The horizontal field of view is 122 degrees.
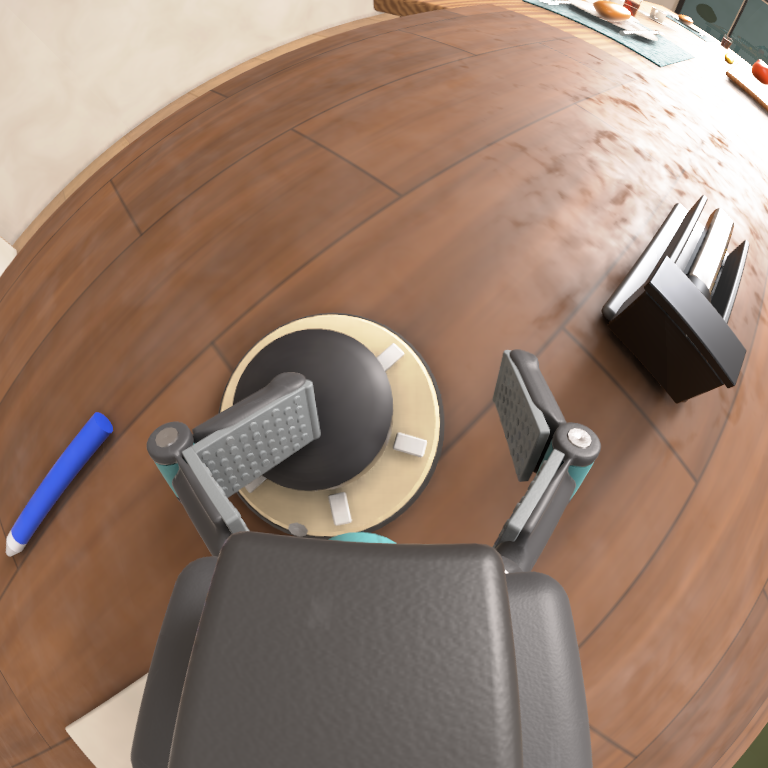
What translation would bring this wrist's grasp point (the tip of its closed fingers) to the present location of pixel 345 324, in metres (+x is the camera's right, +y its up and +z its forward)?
(-0.020, 0.027, 0.040)

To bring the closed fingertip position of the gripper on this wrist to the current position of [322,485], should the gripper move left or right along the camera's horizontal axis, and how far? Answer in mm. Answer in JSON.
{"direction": "left", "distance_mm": 24}

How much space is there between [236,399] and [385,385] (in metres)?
0.061

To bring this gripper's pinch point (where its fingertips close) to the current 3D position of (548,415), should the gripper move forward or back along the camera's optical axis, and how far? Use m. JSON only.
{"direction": "back", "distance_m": 0.035}

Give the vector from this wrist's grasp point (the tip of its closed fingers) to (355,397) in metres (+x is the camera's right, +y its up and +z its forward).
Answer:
(-0.011, -0.008, -0.003)

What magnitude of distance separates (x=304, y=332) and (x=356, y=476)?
6.2 cm

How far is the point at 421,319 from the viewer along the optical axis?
0.187m

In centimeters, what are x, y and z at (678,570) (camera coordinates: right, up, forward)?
(17.1, -10.8, 14.0)

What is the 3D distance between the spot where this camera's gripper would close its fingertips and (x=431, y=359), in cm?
5.0

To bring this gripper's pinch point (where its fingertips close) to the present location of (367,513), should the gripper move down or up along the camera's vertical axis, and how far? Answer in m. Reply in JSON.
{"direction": "down", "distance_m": 0.059}

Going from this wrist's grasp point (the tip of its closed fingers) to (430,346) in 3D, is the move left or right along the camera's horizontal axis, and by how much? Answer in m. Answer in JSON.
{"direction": "right", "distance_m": 0.023}

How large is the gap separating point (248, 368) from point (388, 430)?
0.207 feet

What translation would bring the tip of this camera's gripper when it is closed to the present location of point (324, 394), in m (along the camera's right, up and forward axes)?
(-0.023, -0.007, -0.002)

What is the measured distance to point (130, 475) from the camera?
167 millimetres

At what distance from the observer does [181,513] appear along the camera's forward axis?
161 mm

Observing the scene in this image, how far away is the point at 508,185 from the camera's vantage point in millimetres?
215

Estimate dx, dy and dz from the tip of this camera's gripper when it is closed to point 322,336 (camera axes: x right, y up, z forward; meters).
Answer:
(-0.026, 0.016, 0.007)

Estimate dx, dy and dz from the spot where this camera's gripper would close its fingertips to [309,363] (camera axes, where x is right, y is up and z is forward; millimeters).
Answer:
(-30, 5, 2)

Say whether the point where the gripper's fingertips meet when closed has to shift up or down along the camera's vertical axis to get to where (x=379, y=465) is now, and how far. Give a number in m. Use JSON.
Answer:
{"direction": "down", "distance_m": 0.039}

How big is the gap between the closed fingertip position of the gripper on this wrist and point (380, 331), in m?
0.045
